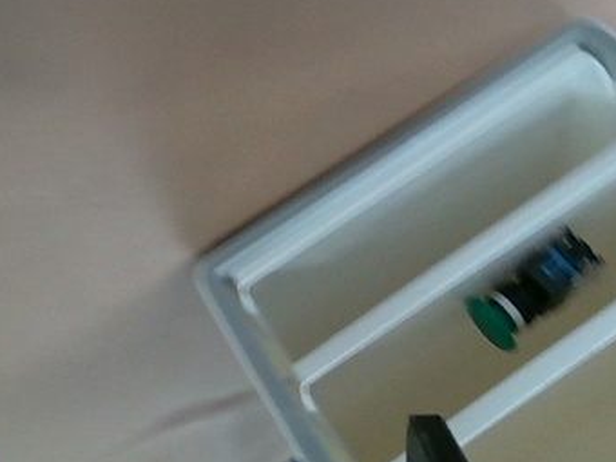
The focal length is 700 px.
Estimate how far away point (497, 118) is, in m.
0.420
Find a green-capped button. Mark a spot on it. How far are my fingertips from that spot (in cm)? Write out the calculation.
Where the fingertips would meet: pixel (204, 434), depth ≈ 16.4 cm
Green-capped button: pixel (519, 299), depth ≈ 40.4 cm
Forward = object depth − fingertip depth = 40.4 − 16.4 = 24.0 cm
Right of the fingertips ≈ 16.7 cm
Down from the fingertips ≈ 1.3 cm
Total distance = √(forward² + right² + down²) = √(24.0² + 16.7² + 1.3²) = 29.3 cm
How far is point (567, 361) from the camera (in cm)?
33.3
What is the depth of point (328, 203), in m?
0.408
